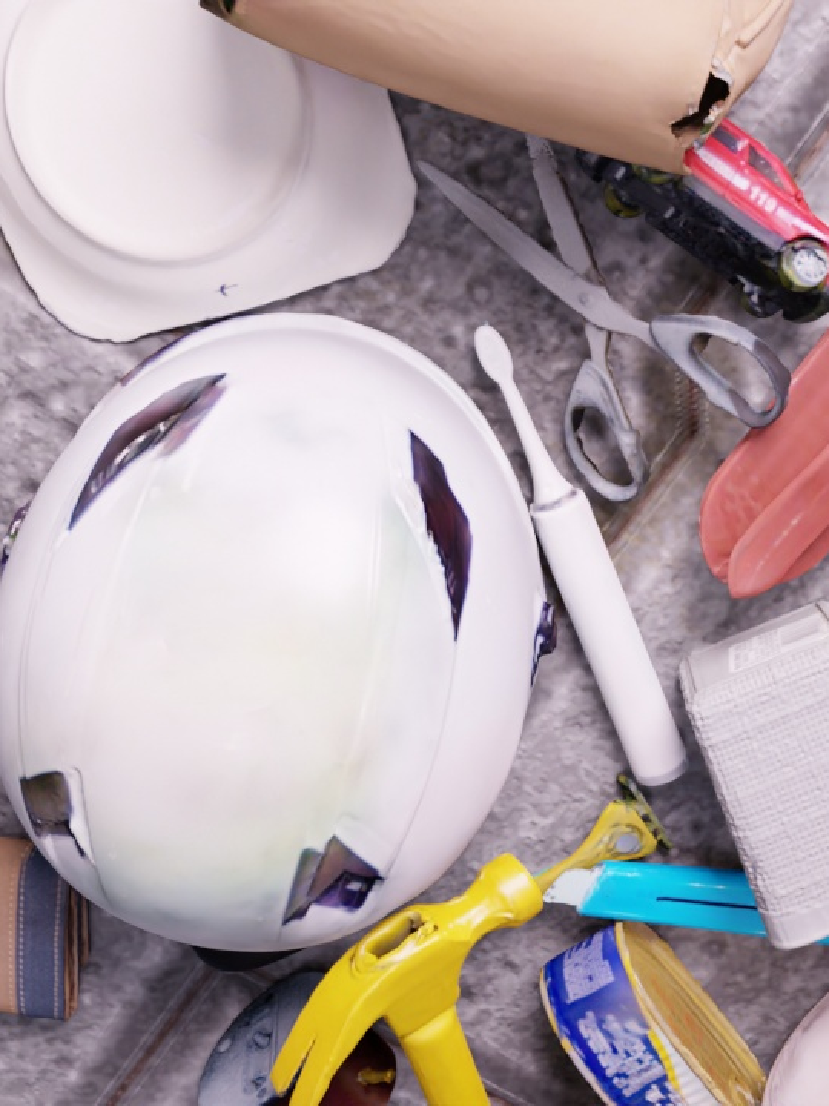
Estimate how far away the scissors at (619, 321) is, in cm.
56.3
